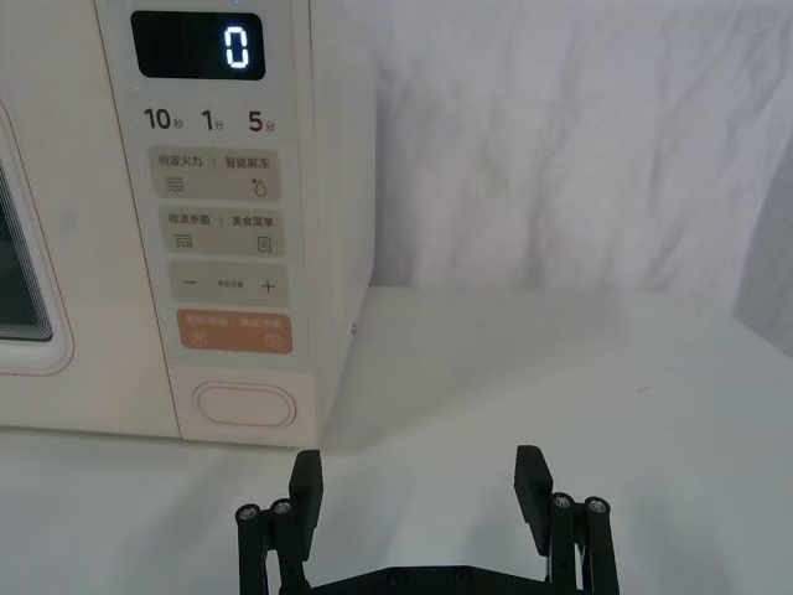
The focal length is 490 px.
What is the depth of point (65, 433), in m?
0.304
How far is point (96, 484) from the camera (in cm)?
26.7
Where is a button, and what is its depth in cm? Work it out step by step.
Position in the image: (244, 404)
Edge pixels: (194, 401), (295, 408)
Apparent size = √((295 - 194)² + (408 - 401)²) = 101 px
Physical size ≈ 5.7 cm
Depth = focal length · physical size / apparent size = 490 · 5.7 / 101 = 27.7 cm
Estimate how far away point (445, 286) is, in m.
0.605
